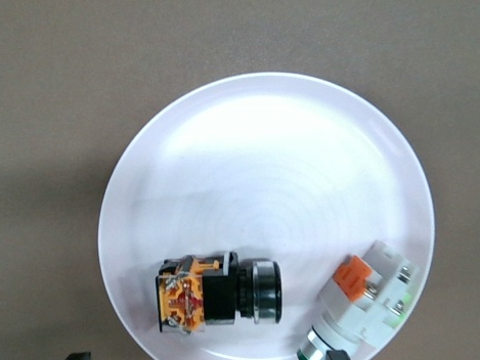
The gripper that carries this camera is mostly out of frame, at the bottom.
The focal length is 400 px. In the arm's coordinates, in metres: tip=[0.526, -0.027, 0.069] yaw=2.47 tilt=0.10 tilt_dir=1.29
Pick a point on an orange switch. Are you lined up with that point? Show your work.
Orange switch: at (217, 293)
Where the gripper would land: (209, 308)
Gap right in the picture: about 0.005 m
Gap up in the picture: about 0.009 m
Picture right, in the arm's axes = (cos(yaw), sin(yaw)) = (cos(2.47), sin(2.47)) = (-0.783, 0.622)
Picture up, in the arm's axes = (-sin(yaw), cos(yaw)) = (-0.622, -0.783)
Move = gap right * picture right + gap up * picture up = 0.005 * (-0.783, 0.622) + 0.009 * (-0.622, -0.783) = (-0.010, -0.004) m
Goal = tip + move = (0.526, -0.027) + (-0.010, -0.004) = (0.516, -0.031) m
Length of the move = sqrt((-0.010)^2 + (-0.004)^2) = 0.011 m
Lined up (within 0.02 m)? 0.011 < 0.02, so yes
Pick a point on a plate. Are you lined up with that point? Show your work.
Plate: at (262, 172)
Where the gripper would land: (209, 308)
Gap right in the picture: about 0.031 m
Gap up in the picture: about 0.068 m
Picture right, in the arm's axes = (cos(yaw), sin(yaw)) = (cos(2.47), sin(2.47)) = (-0.783, 0.622)
Picture up, in the arm's axes = (-sin(yaw), cos(yaw)) = (-0.622, -0.783)
Move = gap right * picture right + gap up * picture up = 0.031 * (-0.783, 0.622) + 0.068 * (-0.622, -0.783) = (-0.067, -0.034) m
Goal = tip + move = (0.526, -0.027) + (-0.067, -0.034) = (0.459, -0.061) m
Length of the move = sqrt((-0.067)^2 + (-0.034)^2) = 0.075 m
Lined up (within 0.02 m)? 0.075 >= 0.02, so no
